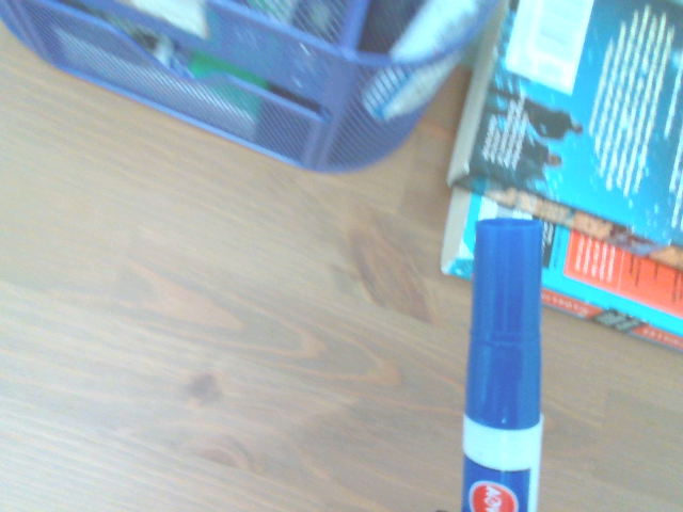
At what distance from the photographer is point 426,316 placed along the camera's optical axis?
0.31m

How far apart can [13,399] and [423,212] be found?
0.20 metres

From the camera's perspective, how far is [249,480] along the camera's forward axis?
28.8 centimetres

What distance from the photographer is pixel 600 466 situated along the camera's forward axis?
0.32 meters

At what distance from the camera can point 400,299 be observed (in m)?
0.31

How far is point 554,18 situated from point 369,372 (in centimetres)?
18.3

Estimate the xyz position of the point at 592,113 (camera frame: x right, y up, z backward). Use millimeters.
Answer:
(112, 61, -292)

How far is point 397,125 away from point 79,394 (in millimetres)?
179

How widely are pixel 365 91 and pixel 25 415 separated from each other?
0.639 ft

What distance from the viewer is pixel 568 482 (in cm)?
31.4

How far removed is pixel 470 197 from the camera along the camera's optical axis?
0.30 m

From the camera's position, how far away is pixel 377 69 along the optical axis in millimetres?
223

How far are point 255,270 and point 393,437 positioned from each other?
101 millimetres

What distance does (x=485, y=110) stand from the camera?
0.28 metres

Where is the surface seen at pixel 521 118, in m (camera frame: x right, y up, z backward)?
(0.078, 0.058, -0.285)

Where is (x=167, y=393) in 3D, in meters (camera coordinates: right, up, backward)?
(-0.077, -0.063, -0.286)

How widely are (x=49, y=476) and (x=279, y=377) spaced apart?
103 mm

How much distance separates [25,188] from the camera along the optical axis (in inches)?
11.20
